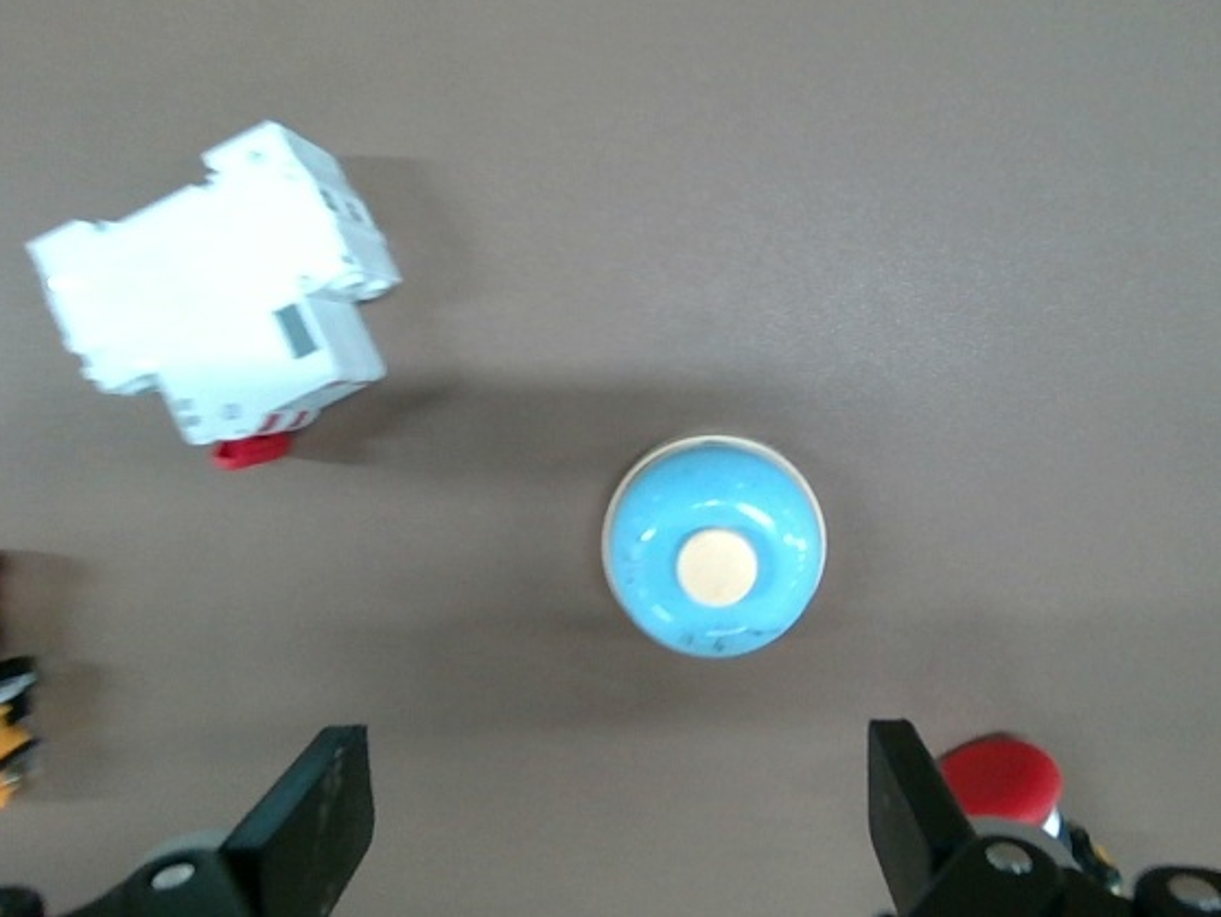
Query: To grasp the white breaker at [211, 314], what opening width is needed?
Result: About 8.4 cm
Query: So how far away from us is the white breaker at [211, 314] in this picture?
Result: About 21.8 cm
